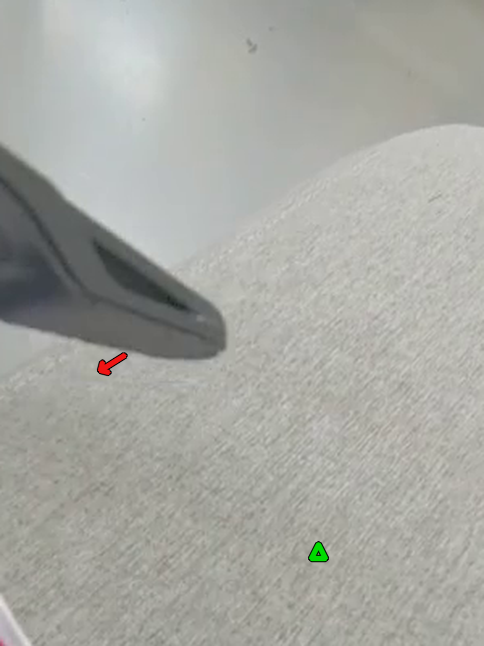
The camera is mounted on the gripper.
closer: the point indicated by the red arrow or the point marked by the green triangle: The point marked by the green triangle.
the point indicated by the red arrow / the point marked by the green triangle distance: 8.2cm.
